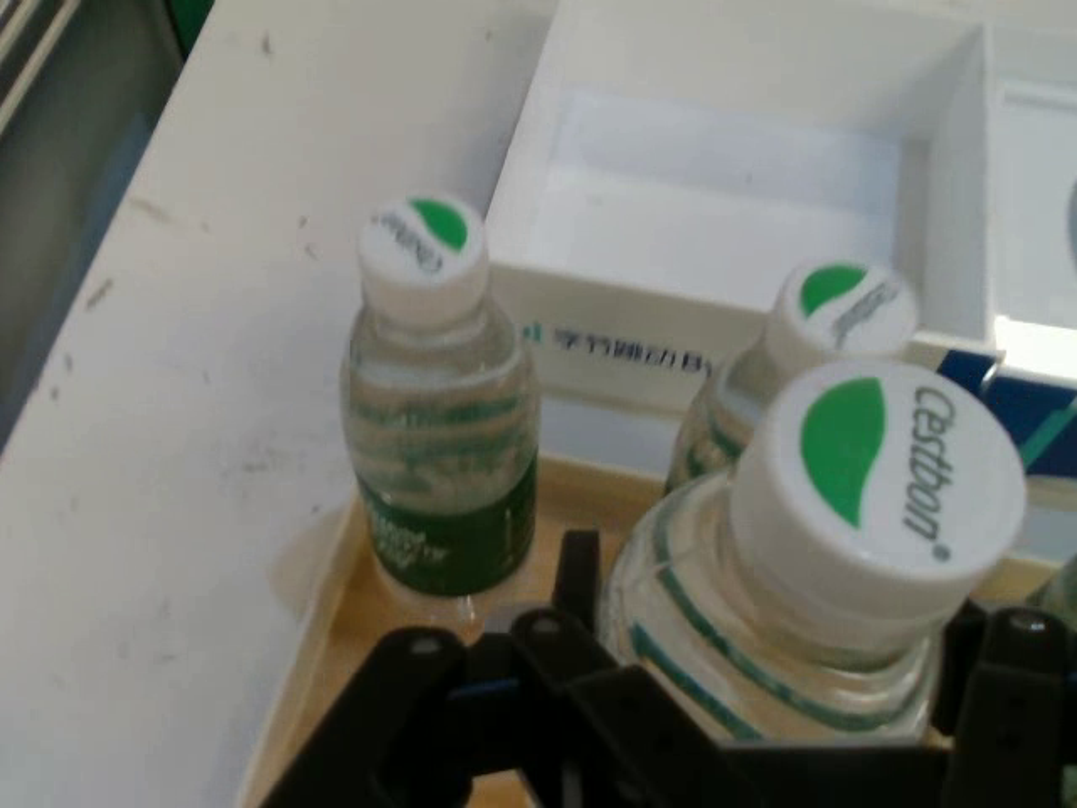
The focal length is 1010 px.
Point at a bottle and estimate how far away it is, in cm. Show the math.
Position in the image: (440, 388)
Edge pixels: (342, 409), (537, 409)
Size in the image = 537 - 342 = 195 px
Physical size ≈ 5.8 cm
Distance = focal length × physical size / size in the image = 1010 × 5.8 / 195 = 30.0 cm
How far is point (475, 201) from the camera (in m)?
0.53
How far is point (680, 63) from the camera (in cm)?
53.3
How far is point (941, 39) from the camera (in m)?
0.49
